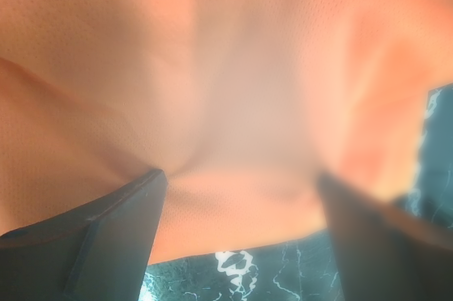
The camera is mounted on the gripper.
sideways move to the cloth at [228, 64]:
0.4 cm left.
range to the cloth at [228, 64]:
12.1 cm.
